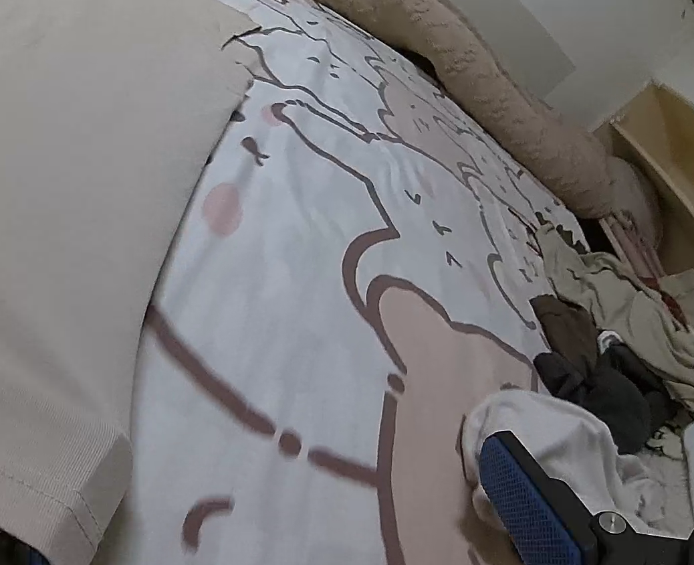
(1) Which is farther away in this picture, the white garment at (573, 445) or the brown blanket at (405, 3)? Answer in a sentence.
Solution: Seen from the camera, of the white garment at (573, 445) and the brown blanket at (405, 3) the further one is the brown blanket.
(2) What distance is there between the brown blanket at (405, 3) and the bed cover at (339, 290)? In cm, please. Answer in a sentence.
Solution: The brown blanket at (405, 3) and the bed cover at (339, 290) sit about 86.1 cm from each other.
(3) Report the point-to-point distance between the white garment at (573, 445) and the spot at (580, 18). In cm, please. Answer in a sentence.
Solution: The distance from the white garment at (573, 445) to the spot at (580, 18) is 137.5 cm.
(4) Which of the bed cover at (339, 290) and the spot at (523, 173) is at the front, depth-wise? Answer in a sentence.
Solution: Of the bed cover at (339, 290) and the spot at (523, 173), nearest the camera position is the bed cover at (339, 290).
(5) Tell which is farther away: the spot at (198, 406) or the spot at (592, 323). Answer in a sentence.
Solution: Between the spot at (592, 323) and the spot at (198, 406), the one that lies farther from the camera is the spot at (592, 323).
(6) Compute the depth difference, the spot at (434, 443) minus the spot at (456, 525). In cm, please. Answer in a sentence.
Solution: Behind the spot at (456, 525), at a greater camera distance, sits the spot at (434, 443), by 3.7 cm.
